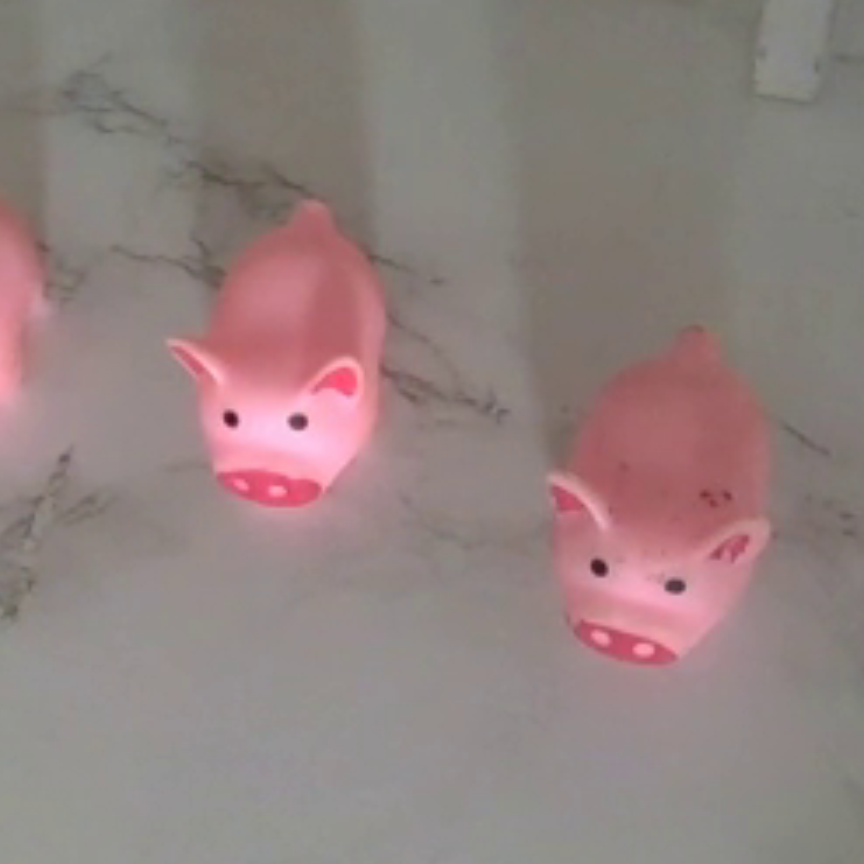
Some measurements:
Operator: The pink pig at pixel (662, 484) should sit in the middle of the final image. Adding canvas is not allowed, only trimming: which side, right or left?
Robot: left
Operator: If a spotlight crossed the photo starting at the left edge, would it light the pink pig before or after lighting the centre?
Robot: after
